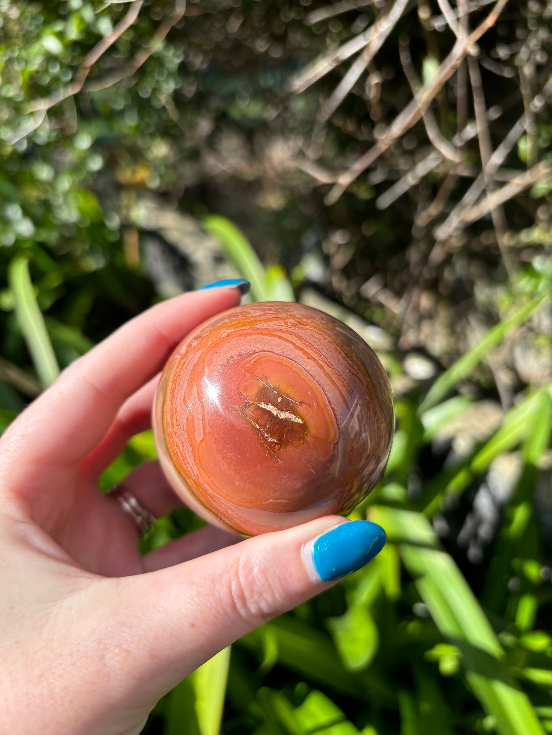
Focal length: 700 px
From the camera's viewpoint, the closer of the silver ring @ x=132, y=508 and the orange sphere @ x=272, y=417 is the orange sphere.
From the lens, the surface at x=77, y=583 is about 15.7 centimetres away.
As far as I can tell, the surface at x=37, y=64 is 25.8 centimetres from the camera.
From the lens, the surface at x=165, y=626 is about 15.1 centimetres away.
The surface at x=82, y=319 lies at roughly 32.9 centimetres from the camera.
